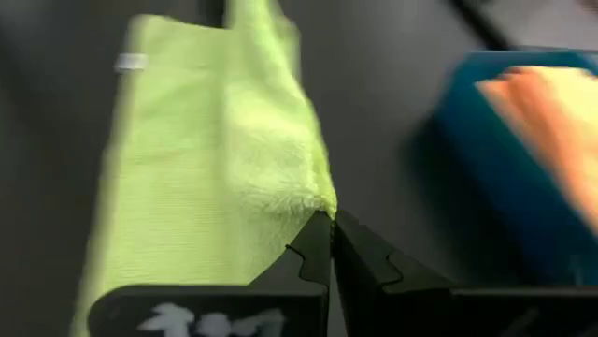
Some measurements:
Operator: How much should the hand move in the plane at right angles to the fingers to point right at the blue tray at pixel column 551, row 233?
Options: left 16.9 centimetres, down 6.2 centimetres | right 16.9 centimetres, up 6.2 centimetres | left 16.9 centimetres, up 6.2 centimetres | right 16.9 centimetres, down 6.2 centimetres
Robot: right 16.9 centimetres, down 6.2 centimetres
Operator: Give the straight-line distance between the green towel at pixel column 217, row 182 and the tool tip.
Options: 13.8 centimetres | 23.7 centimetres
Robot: 13.8 centimetres
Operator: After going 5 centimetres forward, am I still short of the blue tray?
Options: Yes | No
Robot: Yes
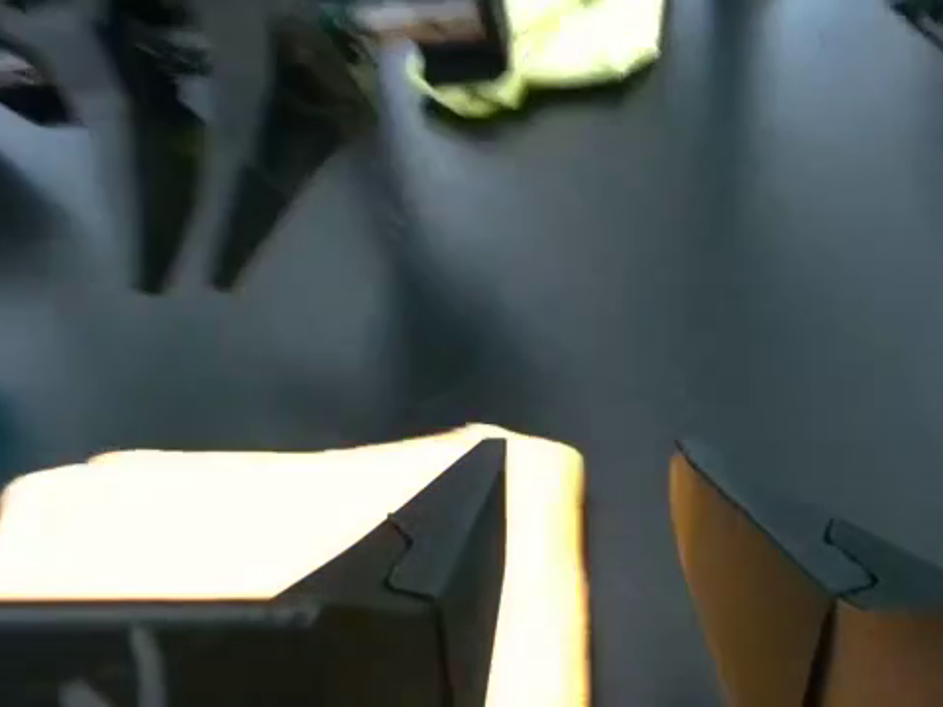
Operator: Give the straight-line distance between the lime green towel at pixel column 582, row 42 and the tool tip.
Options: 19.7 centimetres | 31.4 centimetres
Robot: 31.4 centimetres
